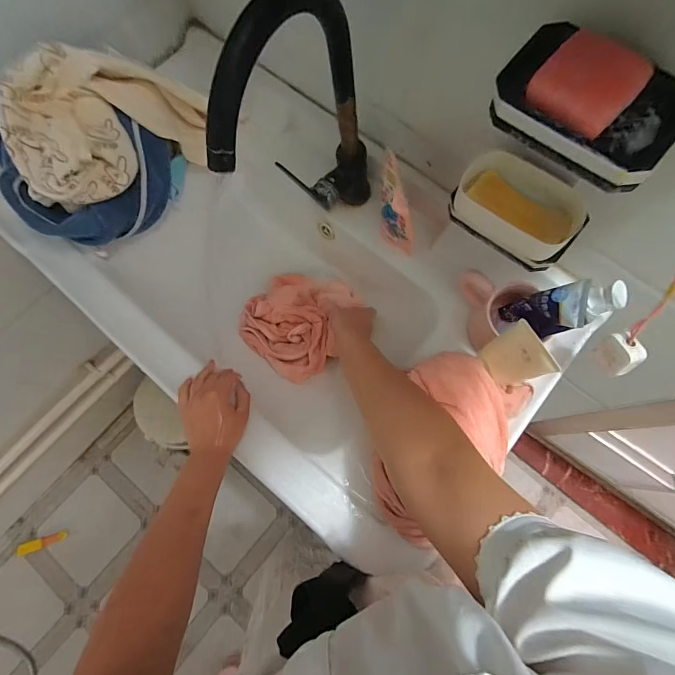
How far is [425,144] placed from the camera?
523 mm

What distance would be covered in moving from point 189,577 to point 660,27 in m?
0.679

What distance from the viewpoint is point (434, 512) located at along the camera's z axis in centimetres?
28.6

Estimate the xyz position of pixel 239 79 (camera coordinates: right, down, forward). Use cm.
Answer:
(-7.2, -19.0, 28.3)

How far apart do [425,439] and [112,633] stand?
0.978 ft

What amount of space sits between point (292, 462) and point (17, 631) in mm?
1201

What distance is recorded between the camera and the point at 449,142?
50.7 centimetres

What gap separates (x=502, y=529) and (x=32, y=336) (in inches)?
37.22

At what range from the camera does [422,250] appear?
567mm

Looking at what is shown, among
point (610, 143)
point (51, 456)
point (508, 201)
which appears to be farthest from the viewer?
point (51, 456)

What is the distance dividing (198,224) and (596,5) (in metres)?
0.576

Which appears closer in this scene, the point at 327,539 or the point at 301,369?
the point at 327,539

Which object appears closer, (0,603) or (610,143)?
(610,143)

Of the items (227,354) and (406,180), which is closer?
(406,180)

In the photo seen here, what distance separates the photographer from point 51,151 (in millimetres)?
450

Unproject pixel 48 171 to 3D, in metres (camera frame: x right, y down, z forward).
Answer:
(-0.339, -0.195, 0.449)

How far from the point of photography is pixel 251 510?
1.185 m

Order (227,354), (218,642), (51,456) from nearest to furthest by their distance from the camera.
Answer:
(227,354), (218,642), (51,456)

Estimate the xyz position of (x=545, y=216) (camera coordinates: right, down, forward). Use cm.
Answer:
(21.8, -12.7, 40.1)

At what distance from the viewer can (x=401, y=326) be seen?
0.575 metres

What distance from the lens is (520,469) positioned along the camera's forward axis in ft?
3.760

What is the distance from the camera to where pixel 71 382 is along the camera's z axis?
0.943 metres

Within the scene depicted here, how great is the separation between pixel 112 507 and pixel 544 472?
1.308 m
